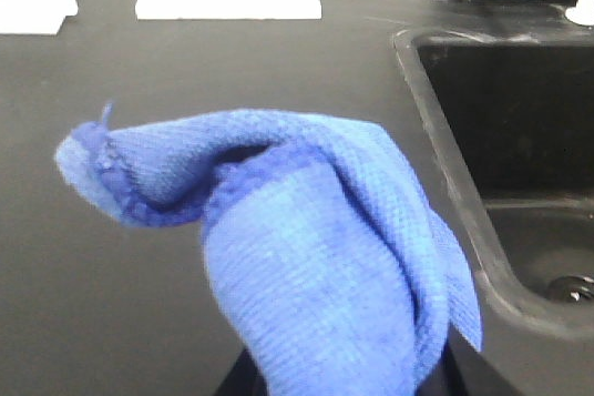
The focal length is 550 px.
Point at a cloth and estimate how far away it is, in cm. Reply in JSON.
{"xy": [340, 277], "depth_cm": 8.5}
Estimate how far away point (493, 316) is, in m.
0.378
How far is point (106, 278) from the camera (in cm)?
37.7
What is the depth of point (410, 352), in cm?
9.3
